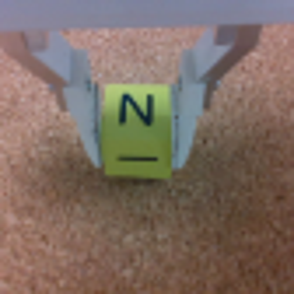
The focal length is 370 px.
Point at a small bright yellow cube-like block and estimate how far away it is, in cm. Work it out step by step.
Location: (134, 141)
Endpoints: (136, 85), (136, 176)
Size in the image = 176 - 85 = 91 px
True size ≈ 4.5 cm
Depth = focal length · true size / size in the image = 370 · 4.5 / 91 = 18.3 cm
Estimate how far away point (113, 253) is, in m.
0.18
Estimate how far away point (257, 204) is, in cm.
19.2
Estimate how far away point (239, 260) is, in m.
0.17
